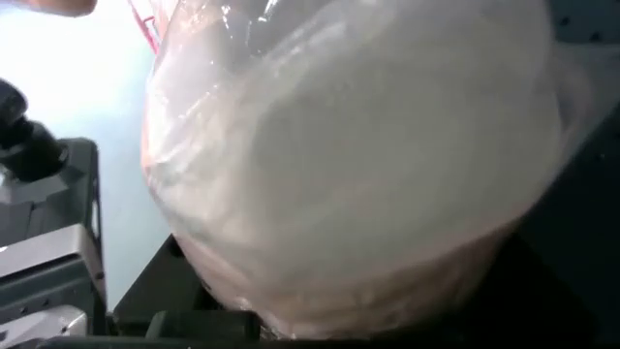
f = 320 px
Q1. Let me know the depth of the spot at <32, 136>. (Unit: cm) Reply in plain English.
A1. The depth of the spot at <32, 136> is 46.6 cm.

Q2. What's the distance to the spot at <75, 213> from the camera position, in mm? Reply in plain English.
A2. The range from the camera to the spot at <75, 213> is 461 mm.

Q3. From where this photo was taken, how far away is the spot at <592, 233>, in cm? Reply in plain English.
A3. The spot at <592, 233> is at a depth of 21.3 cm.

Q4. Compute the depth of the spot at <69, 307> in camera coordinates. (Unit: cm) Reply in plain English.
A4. The z-distance from the camera to the spot at <69, 307> is 38.6 cm.

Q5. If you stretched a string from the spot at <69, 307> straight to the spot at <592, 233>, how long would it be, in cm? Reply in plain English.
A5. Between the spot at <69, 307> and the spot at <592, 233>, the distance is 53.1 cm.

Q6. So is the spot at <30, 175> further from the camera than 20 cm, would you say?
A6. yes

